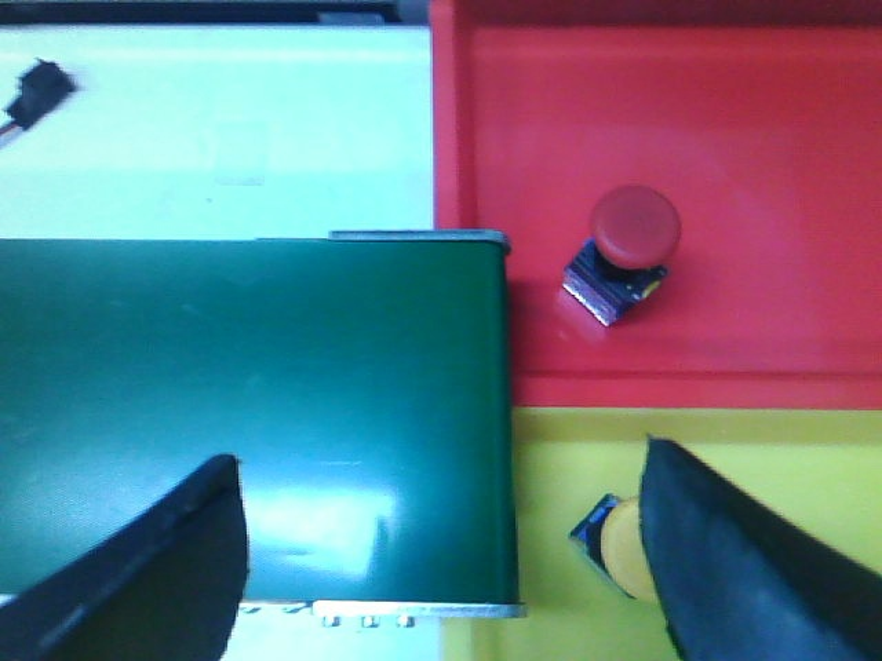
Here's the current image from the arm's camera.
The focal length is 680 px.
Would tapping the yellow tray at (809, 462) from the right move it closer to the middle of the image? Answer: yes
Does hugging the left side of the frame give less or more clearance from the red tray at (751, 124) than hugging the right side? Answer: more
